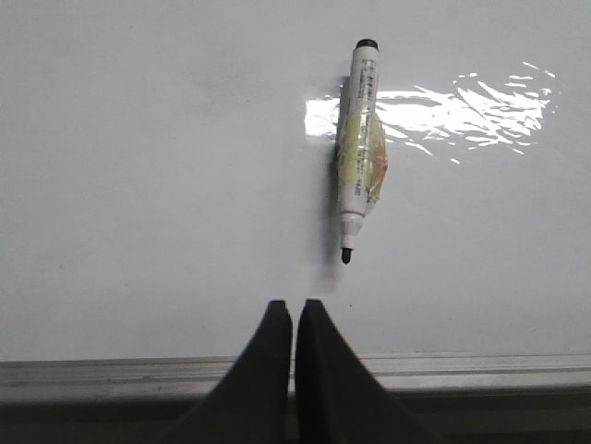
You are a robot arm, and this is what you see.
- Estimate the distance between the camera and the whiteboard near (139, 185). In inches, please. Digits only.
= 10.6
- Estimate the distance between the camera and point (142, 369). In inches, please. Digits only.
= 9.5
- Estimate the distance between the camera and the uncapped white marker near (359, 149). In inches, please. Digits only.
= 9.8
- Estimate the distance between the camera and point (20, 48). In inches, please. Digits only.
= 11.5
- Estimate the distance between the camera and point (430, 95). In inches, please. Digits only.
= 11.5
